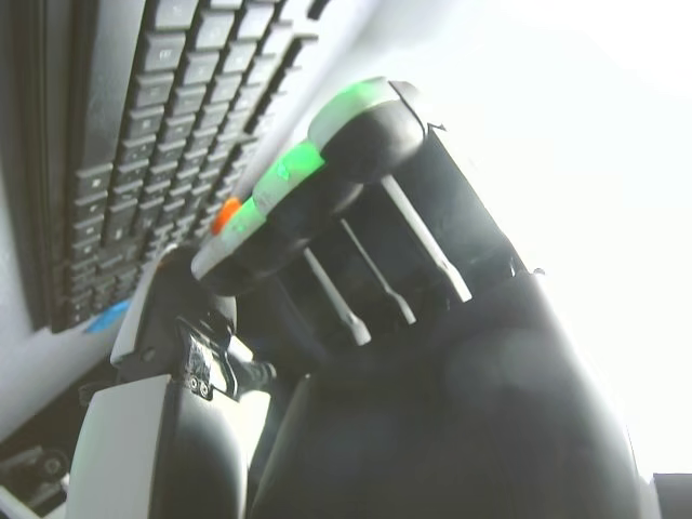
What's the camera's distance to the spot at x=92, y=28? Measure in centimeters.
10.9 cm
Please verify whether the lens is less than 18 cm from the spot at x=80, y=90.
Yes
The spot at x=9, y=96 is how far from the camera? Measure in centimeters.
12.7 cm
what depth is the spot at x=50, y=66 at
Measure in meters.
0.114 m
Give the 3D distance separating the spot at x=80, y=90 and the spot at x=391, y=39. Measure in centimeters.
36.7 cm
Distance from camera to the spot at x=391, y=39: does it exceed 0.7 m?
No
